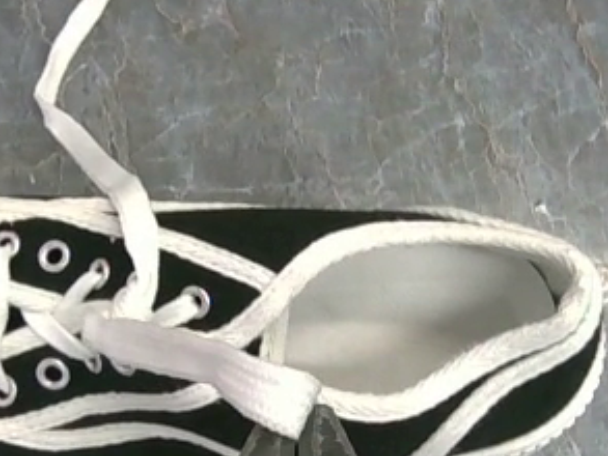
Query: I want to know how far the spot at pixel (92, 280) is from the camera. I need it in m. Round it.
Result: 0.22
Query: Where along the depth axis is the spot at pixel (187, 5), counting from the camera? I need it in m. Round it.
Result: 0.30
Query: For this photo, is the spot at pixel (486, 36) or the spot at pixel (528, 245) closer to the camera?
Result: spot at pixel (528, 245)
